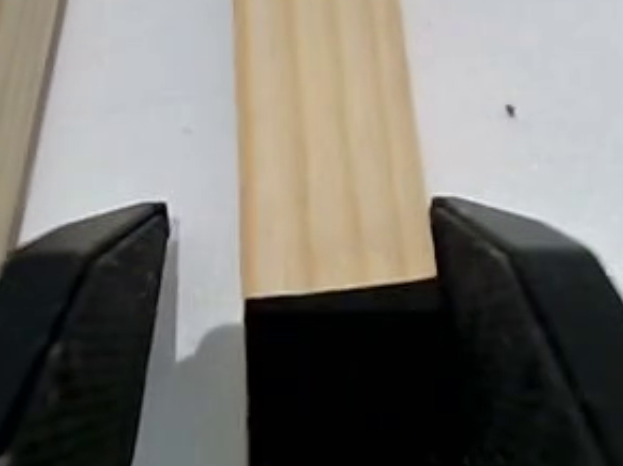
**Tell me the distance from the viewpoint to pixel (399, 39). Measure in centimeters. No need to be exact. Leave out the unit.**
9

**I'd like the distance from the camera to pixel (606, 180). Measure in centimeters. No need to be exact. Leave out the unit.**
9

**Looking at this photo, what's the depth of pixel (123, 242)? Measure in centimeters. No need to be exact. Leave out the unit.**
8

**Is pixel (58, 313) out past 3 centimetres from the camera?**
Yes

**Tell me the distance from the camera to pixel (228, 172). Measure in centimeters. No need to be exact. Leave out the unit.**
10

**Along the viewing direction, how far away is pixel (112, 409)? Measure in centimeters. No need to be exact. Leave out the unit.**
8

**the depth at pixel (127, 381)? Measure in centimeters. No need to be exact. Leave out the unit.**
9

